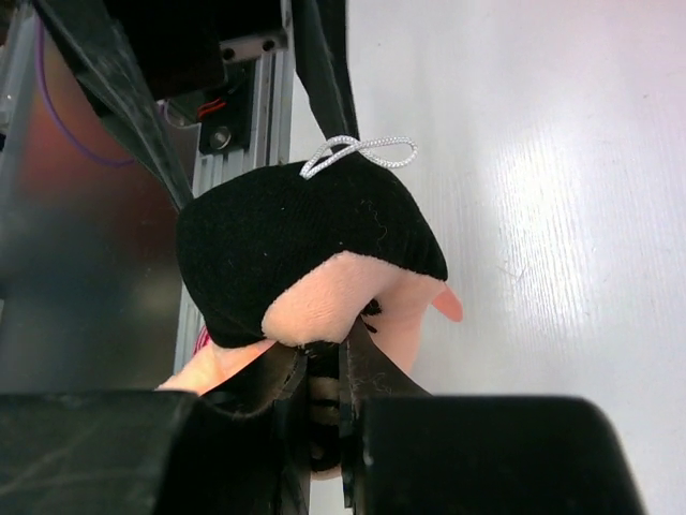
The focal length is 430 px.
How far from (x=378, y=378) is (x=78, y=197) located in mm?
649

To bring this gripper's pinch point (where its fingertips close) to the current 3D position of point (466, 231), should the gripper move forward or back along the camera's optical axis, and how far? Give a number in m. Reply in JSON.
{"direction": "forward", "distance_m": 0.226}

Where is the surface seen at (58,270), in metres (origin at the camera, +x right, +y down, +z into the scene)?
(-0.390, 0.014, 0.570)

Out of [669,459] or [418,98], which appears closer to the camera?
[669,459]

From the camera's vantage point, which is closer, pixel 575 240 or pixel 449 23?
pixel 575 240

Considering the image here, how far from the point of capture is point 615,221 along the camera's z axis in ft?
1.088

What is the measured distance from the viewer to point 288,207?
120mm

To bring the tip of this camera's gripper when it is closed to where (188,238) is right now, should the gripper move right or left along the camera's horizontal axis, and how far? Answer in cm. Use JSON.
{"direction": "left", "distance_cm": 4.1}

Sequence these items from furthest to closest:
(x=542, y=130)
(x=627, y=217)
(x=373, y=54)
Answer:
1. (x=373, y=54)
2. (x=542, y=130)
3. (x=627, y=217)

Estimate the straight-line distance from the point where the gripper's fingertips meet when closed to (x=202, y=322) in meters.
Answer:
0.345

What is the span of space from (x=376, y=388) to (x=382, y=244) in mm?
55

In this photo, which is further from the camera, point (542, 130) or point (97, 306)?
point (97, 306)

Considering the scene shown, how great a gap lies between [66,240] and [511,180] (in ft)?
1.876

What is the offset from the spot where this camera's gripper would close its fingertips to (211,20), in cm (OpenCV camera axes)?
(-5.1, -12.0, 2.7)

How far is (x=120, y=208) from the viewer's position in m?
0.555

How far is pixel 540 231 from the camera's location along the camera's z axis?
1.153 ft

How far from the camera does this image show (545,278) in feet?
1.118

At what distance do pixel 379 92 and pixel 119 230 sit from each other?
370mm

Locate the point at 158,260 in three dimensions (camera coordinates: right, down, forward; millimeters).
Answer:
(-224, -1, 505)

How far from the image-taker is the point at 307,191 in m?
0.125

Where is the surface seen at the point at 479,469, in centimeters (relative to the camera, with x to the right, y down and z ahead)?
(1.0, 1.5, 3.0)

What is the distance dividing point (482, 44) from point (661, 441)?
370 mm

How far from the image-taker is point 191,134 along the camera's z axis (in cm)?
53.9

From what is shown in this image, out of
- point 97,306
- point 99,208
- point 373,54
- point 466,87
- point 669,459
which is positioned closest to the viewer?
point 669,459

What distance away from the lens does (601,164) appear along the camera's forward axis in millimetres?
346

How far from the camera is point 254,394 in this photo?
75mm

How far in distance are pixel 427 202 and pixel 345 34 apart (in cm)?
25.0
